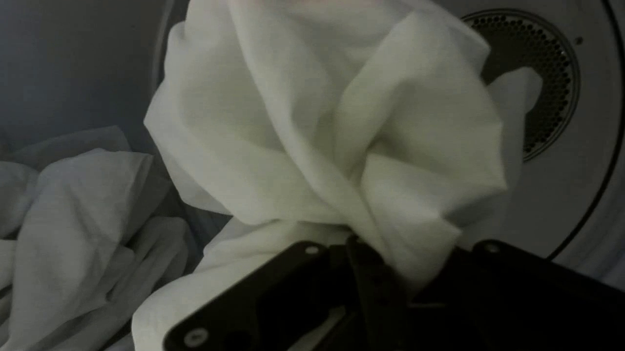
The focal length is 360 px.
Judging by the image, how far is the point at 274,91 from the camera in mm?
121

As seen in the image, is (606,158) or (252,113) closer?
(252,113)

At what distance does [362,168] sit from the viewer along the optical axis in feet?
0.43

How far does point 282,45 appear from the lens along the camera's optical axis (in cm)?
12.3

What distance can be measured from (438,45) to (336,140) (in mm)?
46

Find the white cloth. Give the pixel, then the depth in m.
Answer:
(313, 131), 0.125 m

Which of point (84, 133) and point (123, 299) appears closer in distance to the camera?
point (123, 299)

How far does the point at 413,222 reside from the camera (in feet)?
0.37

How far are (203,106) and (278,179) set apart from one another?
1.54 inches

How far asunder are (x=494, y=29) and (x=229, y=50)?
423 mm

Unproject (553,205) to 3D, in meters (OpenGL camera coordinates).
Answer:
(0.304, -0.037, -0.457)

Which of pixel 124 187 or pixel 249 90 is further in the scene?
pixel 124 187

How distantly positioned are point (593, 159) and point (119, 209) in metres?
0.52

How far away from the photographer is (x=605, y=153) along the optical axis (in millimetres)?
422

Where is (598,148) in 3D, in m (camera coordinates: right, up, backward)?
(0.336, 0.034, -0.426)

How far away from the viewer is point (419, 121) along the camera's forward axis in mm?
127

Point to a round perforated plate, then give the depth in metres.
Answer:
[552,64], 0.430 metres

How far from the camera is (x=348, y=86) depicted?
0.13m

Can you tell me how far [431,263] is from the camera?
108 millimetres
